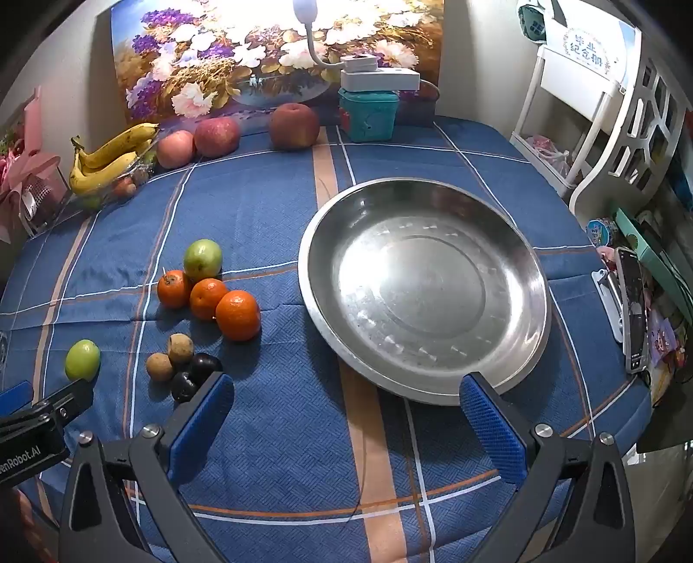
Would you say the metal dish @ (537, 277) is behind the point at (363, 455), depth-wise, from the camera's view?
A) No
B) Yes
B
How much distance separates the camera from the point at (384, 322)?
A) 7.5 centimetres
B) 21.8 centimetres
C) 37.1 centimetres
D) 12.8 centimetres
B
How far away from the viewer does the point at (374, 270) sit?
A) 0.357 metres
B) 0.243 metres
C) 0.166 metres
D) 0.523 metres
B
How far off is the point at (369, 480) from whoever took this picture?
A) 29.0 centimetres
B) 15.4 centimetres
B
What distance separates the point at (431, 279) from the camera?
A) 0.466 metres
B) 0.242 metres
B
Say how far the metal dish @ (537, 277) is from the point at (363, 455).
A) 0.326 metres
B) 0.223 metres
B
